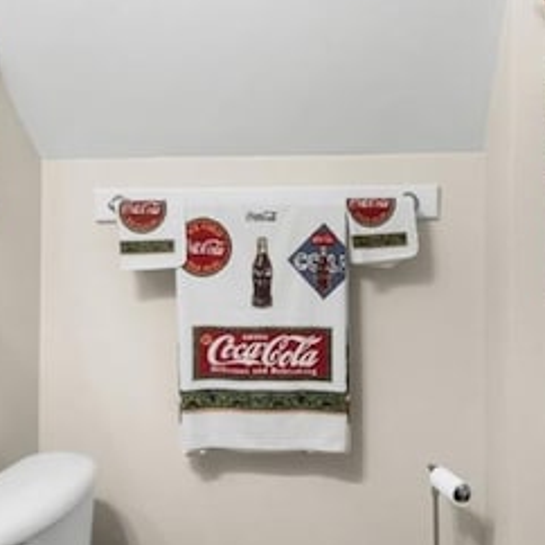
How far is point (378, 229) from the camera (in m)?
1.80
